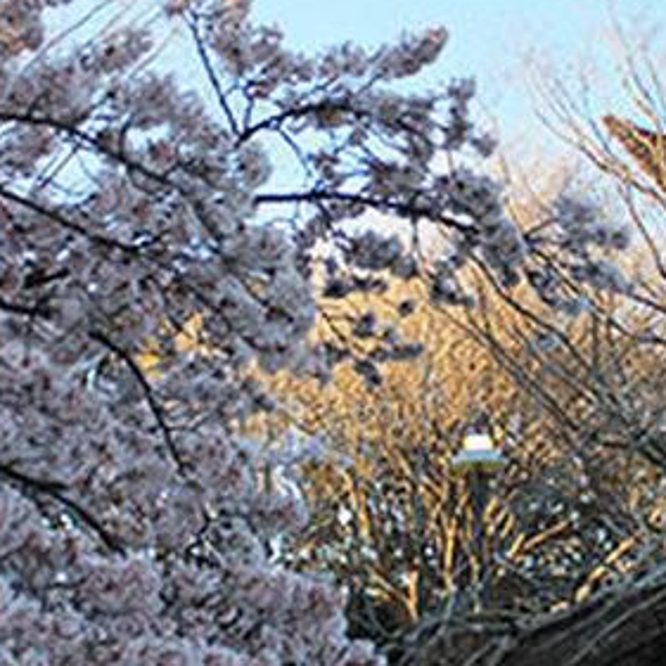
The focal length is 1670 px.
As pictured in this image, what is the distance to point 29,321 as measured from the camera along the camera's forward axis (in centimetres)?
644

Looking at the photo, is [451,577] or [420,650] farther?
[451,577]

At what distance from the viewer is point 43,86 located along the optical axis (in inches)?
216

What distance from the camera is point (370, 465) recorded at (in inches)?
921

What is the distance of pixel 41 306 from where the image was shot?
560 centimetres

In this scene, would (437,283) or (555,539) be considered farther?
(555,539)

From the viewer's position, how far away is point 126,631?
4.98m

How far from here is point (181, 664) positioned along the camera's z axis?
480 centimetres

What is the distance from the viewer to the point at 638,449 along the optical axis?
17.4 meters

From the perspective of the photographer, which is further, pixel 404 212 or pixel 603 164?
pixel 603 164

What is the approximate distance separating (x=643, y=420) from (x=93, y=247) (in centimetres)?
1384

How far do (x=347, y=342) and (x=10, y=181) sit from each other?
1.54 meters

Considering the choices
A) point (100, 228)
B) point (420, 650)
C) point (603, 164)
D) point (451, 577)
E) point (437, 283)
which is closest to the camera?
point (100, 228)

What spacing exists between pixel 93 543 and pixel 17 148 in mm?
1648

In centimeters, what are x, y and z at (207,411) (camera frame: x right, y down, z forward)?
(-49, 31, 659)

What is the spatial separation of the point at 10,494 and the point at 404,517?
1863 cm

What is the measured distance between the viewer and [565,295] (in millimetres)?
6646

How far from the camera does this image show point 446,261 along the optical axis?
22.5ft

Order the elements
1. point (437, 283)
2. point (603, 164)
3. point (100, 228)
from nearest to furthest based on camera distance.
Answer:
1. point (100, 228)
2. point (437, 283)
3. point (603, 164)

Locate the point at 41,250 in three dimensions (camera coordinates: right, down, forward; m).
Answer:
(-0.96, -0.27, 5.62)

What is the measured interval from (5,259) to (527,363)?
14655 mm

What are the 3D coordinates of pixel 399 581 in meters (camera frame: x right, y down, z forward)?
(0.93, 3.48, 23.37)

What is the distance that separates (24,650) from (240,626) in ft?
3.16
